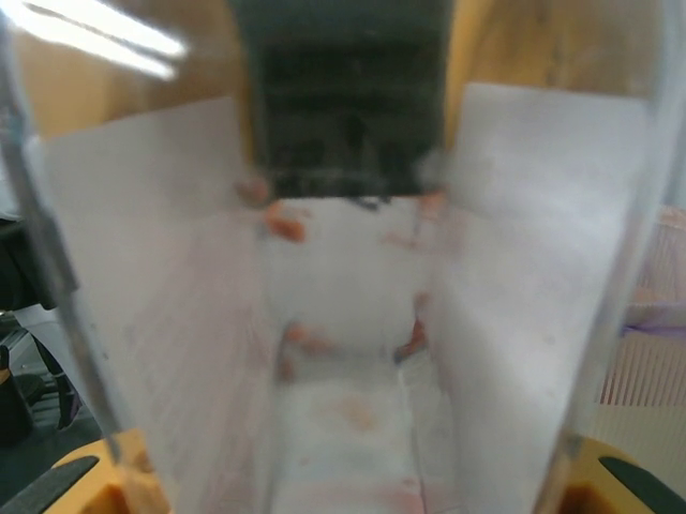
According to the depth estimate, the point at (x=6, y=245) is 32.5 cm from the camera.
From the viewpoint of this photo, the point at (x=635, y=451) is 37.4 cm away.
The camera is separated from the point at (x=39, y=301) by 34.8 cm.
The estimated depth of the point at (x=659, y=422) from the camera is 35.6 cm.
